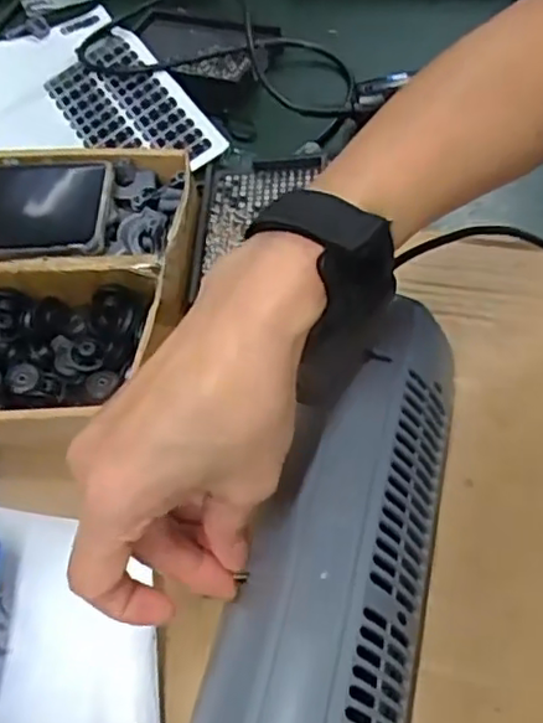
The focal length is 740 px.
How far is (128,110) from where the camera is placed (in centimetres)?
60.0

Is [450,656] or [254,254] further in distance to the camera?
[450,656]

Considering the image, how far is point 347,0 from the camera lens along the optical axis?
27.27 inches

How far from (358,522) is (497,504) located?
0.115 m

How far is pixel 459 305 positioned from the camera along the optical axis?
46.4 centimetres

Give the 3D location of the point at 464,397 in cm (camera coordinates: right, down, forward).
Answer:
(11.2, 2.1, 43.0)

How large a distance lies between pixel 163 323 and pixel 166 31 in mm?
343

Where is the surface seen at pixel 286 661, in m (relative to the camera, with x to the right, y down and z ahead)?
(0.006, 0.111, 0.281)

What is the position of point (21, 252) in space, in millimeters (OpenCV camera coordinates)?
(-150, -66, 442)

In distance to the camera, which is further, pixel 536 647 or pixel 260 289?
pixel 536 647

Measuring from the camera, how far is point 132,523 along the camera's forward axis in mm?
263

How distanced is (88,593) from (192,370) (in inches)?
3.53

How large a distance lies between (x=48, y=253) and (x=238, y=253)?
19.8 centimetres

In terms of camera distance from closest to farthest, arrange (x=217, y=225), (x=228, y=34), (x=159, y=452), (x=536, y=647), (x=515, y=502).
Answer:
1. (x=159, y=452)
2. (x=536, y=647)
3. (x=515, y=502)
4. (x=217, y=225)
5. (x=228, y=34)

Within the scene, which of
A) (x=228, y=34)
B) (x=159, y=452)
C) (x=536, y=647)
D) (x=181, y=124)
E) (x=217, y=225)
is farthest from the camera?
(x=228, y=34)

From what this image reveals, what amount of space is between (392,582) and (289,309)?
0.128 m

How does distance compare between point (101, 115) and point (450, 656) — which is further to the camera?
point (101, 115)

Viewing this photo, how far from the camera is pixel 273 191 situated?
52.5 centimetres

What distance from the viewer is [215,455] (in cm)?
26.7

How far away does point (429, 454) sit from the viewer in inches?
14.20

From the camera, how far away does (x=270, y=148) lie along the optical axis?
60.8 centimetres

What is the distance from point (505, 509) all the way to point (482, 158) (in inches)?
7.32

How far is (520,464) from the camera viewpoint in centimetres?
40.6
